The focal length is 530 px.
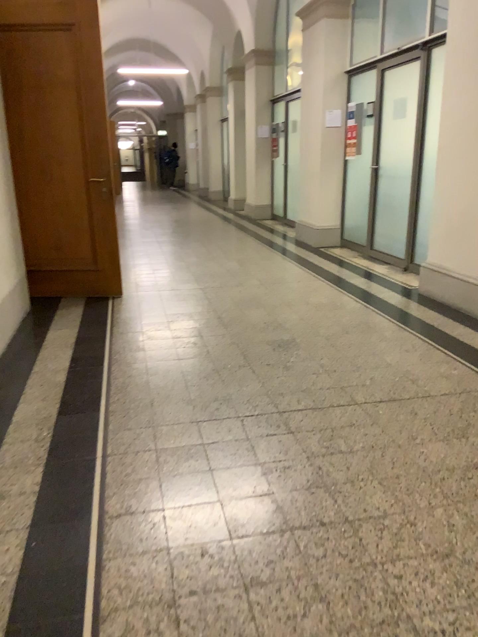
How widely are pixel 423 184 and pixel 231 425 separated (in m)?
3.03

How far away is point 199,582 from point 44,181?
3768 millimetres

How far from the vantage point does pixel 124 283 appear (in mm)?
4949

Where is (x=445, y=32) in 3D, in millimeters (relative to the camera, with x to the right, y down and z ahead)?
(1583, -2129, 4023)

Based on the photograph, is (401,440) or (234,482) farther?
(401,440)

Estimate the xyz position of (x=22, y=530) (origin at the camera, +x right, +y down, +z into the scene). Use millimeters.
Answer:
(-716, 726, 1754)

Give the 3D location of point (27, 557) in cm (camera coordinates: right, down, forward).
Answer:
(-65, 76, 162)

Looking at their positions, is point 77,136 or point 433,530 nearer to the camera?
point 433,530

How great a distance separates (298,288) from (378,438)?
2.60 m

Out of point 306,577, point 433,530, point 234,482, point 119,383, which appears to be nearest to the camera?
point 306,577

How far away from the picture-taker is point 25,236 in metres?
4.45

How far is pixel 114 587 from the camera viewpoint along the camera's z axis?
1.51 meters

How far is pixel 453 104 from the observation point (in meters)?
4.14

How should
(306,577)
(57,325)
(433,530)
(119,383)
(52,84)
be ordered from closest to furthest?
(306,577)
(433,530)
(119,383)
(57,325)
(52,84)

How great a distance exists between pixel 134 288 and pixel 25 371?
182 centimetres

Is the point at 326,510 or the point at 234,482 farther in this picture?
the point at 234,482

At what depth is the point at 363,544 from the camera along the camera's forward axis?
1.66 metres

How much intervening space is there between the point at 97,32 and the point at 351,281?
3014mm

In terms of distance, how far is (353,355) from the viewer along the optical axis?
3260 millimetres

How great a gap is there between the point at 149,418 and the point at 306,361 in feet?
3.58

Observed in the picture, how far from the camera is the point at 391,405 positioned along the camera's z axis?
8.55ft

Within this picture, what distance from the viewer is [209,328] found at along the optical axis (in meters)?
3.76

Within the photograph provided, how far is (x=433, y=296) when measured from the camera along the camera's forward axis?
4.31 m
